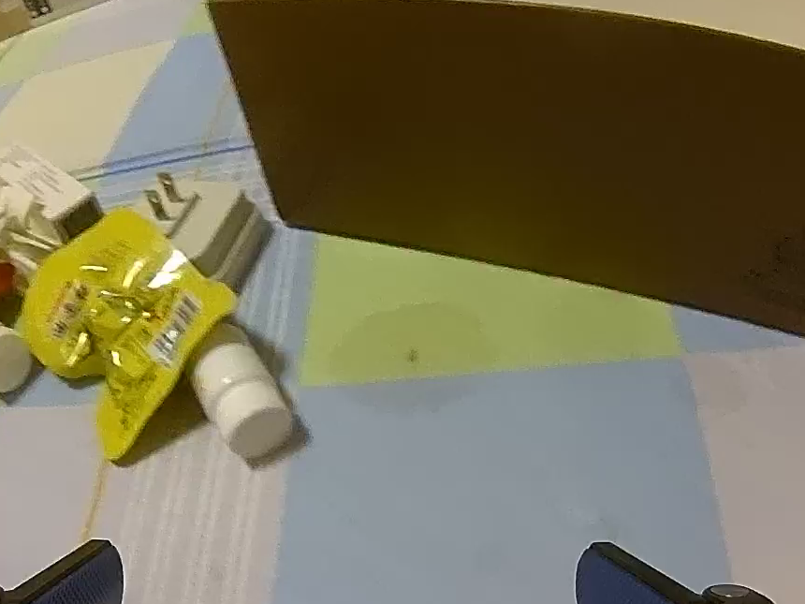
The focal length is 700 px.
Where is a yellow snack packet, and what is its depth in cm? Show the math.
Position in the image: (119, 304)
Opposite edges: (67, 378), (174, 248)
Apparent span = √((174 − 67)² + (378 − 248)²) = 168 px
Actual span ≈ 7.1 cm
Distance = focal length × actual span ÷ apparent span = 700 × 7.1 ÷ 168 = 29.6 cm
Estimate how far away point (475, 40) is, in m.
0.20
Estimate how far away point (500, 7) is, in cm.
19.1
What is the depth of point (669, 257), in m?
0.24
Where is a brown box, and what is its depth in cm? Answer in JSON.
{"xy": [769, 106], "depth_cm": 17.3}
